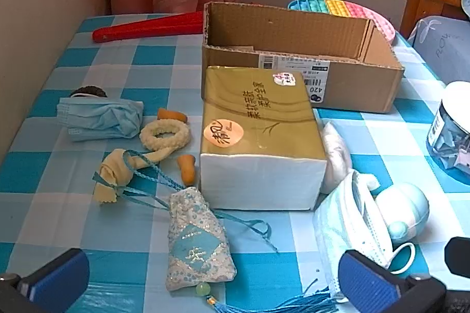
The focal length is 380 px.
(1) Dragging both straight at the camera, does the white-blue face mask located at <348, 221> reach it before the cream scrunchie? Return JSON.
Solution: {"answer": "yes"}
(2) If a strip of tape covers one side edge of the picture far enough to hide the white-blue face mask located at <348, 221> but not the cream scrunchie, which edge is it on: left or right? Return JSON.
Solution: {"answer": "right"}
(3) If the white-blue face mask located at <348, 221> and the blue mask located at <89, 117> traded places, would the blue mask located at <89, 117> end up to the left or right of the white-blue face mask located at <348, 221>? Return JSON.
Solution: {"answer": "right"}
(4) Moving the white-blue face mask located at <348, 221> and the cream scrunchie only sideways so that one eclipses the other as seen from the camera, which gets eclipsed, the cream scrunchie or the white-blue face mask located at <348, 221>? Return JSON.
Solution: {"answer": "the cream scrunchie"}
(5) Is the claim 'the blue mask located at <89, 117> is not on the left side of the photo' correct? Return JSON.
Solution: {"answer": "no"}
